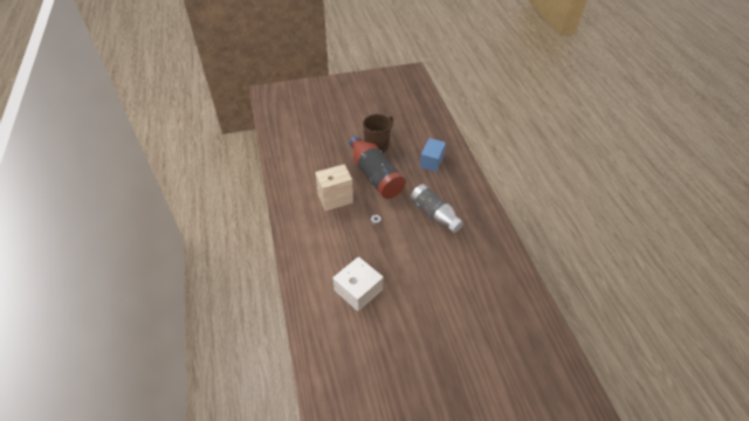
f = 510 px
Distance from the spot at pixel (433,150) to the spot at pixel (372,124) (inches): 7 inches
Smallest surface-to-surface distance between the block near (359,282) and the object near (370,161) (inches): 8 inches
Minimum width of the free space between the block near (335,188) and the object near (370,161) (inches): 2 inches
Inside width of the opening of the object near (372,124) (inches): 3 inches
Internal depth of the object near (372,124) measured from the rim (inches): 3 inches
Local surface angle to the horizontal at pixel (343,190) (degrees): 90 degrees
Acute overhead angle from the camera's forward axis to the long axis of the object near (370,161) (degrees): 31 degrees
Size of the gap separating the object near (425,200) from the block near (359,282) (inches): 8 inches
